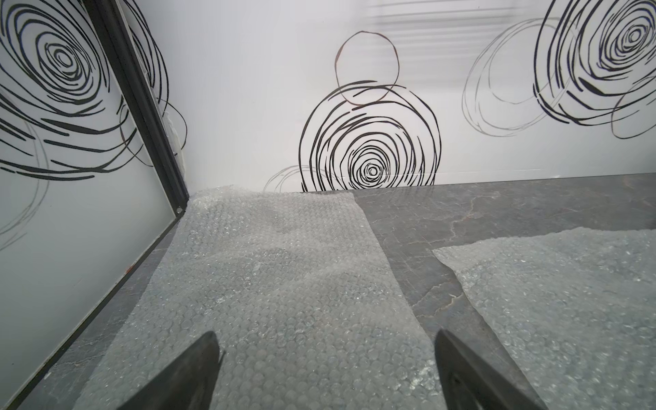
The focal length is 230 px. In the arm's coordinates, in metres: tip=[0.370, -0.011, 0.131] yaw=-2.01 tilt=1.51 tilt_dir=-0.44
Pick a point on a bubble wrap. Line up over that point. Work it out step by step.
Bubble wrap: at (274, 272)
Going straight down, the gripper lands: below the picture
Offset right in the picture ≈ -0.066 m
Offset up in the picture ≈ 0.149 m
Picture right, in the arm's axes = (cos(yaw), sin(yaw)) = (cos(-2.01), sin(-2.01)) = (-0.425, -0.905)
Picture up, in the arm's axes = (-sin(yaw), cos(yaw)) = (0.905, -0.425)
Move = offset right * picture right + offset up * picture up = -0.066 * (-0.425, -0.905) + 0.149 * (0.905, -0.425) = (0.163, -0.004) m
New position = tip + move = (0.370, -0.011) + (0.163, -0.004) = (0.533, -0.015) m
Length of the move = sqrt(0.163^2 + (-0.004)^2) = 0.163 m
Already lined up (within 0.02 m)? 0.163 >= 0.02, so no
